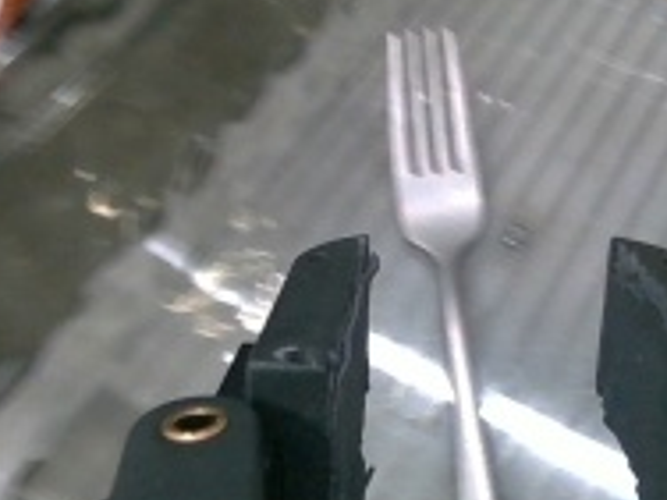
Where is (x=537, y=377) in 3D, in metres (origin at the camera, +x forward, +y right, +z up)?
(0.189, 0.051, -0.032)

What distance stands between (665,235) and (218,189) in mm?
128

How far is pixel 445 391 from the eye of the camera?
191 millimetres

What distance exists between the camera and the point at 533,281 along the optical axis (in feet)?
0.662

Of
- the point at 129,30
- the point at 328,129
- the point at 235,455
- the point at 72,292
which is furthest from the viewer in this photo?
the point at 328,129

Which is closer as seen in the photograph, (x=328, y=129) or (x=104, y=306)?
(x=104, y=306)

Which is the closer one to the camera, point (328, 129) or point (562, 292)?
point (562, 292)

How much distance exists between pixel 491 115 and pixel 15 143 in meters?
0.132

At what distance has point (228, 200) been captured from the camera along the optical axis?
0.229 metres

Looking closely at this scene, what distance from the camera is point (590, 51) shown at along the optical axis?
242mm

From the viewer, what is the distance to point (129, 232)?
213 mm

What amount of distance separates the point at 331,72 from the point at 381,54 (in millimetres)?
20

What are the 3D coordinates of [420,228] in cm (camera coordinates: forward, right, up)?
(21.5, 2.5, 0.6)

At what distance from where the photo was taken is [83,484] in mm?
195

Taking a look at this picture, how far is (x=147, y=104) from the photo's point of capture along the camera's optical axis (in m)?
0.200

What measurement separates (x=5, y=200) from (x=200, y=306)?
0.057 m

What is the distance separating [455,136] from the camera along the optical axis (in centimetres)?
22.6
